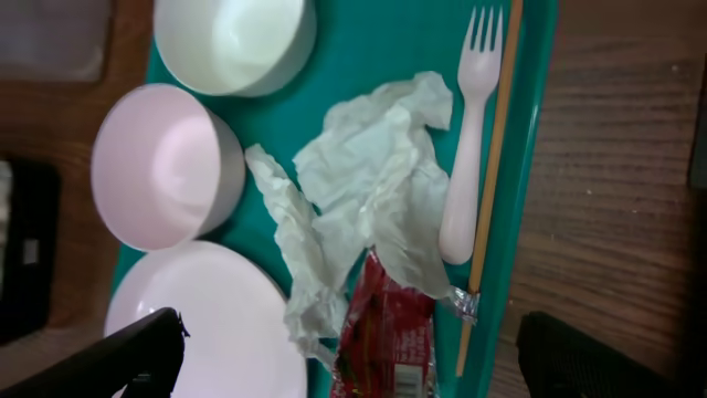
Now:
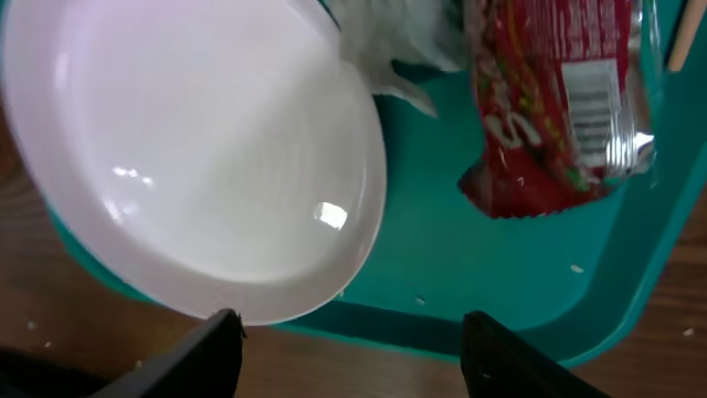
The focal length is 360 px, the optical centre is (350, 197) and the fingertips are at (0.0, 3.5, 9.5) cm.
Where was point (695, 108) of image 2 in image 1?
out of view
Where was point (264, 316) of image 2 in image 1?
out of view
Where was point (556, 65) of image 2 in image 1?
[391, 365]
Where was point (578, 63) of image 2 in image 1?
[404, 365]
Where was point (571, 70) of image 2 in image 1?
[399, 368]
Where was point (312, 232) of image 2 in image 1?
out of view
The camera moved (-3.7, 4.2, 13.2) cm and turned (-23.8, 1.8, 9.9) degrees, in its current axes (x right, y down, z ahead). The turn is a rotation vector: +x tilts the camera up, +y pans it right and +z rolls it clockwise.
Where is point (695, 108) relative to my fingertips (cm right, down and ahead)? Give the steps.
Match in image 1: out of view, so can't triangulate
Estimated depth: about 11.9 cm
Right of the camera = (x - centre x) * depth / focal length = (695 - 350) * 11.9 / 360 = 11.4 cm
Down from the camera = (y - centre y) * depth / focal length = (108 - 197) * 11.9 / 360 = -2.9 cm
From the fingertips = (right, down, depth) - fingertips = (11.4, -2.9, 11.9) - (0.0, 3.5, 9.5) = (11.4, -6.4, 2.4) cm
Would the fingertips close on that exact spot? no
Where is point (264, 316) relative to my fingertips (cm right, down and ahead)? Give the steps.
Match in image 1: out of view, so can't triangulate
Estimated depth: about 19.5 cm
Right of the camera = (x - centre x) * depth / focal length = (264 - 350) * 19.5 / 360 = -4.7 cm
Down from the camera = (y - centre y) * depth / focal length = (316 - 197) * 19.5 / 360 = 6.4 cm
From the fingertips = (right, down, depth) - fingertips = (-4.7, 6.4, 19.5) - (0.0, 3.5, 9.5) = (-4.7, 2.9, 10.0) cm
Would the fingertips close on that exact spot? no
